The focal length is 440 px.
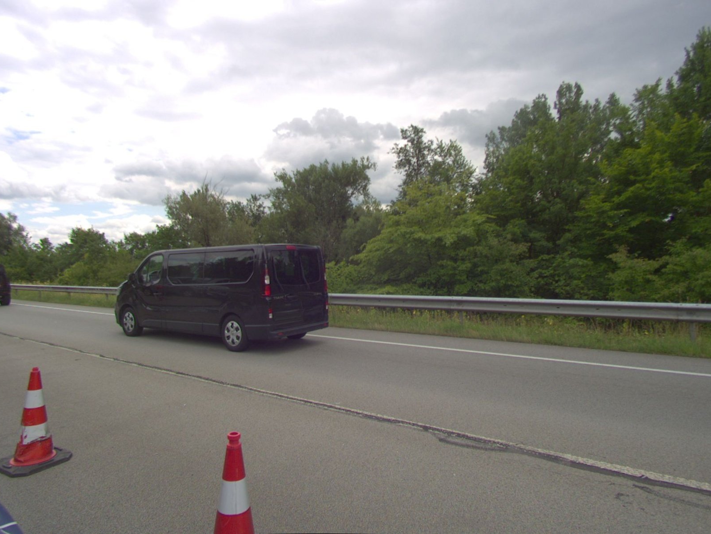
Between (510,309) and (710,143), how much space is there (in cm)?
886

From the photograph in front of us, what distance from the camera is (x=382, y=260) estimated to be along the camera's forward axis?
16.2m

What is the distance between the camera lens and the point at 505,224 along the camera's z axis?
56.9 ft

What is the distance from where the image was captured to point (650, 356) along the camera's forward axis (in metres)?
7.29

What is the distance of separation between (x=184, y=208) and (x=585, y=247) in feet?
120

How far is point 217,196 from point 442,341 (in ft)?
133

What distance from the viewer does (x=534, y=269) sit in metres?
13.8

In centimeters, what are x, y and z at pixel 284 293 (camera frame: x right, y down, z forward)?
(-113, 42, 699)

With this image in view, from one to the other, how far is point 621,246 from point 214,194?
3996 centimetres

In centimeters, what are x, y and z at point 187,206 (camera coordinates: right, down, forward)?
(-1595, -557, 4107)

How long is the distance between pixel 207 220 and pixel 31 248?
95.2 ft

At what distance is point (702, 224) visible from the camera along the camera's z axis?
12269mm

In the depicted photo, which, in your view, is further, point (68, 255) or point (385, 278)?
point (68, 255)

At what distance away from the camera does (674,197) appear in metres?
12.5

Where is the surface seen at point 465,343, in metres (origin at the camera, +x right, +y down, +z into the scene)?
(2.10, 1.42, 8.71)

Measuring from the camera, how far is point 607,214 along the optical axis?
44.0ft

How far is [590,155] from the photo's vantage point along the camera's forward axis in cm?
1663

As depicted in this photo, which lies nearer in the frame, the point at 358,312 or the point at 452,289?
the point at 358,312

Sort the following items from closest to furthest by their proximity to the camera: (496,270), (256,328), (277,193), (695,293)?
(256,328) < (695,293) < (496,270) < (277,193)

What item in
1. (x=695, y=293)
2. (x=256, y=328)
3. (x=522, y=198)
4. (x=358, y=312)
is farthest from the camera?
(x=522, y=198)

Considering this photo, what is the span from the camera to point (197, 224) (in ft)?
137

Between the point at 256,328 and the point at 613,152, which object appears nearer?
the point at 256,328

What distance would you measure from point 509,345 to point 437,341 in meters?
1.32
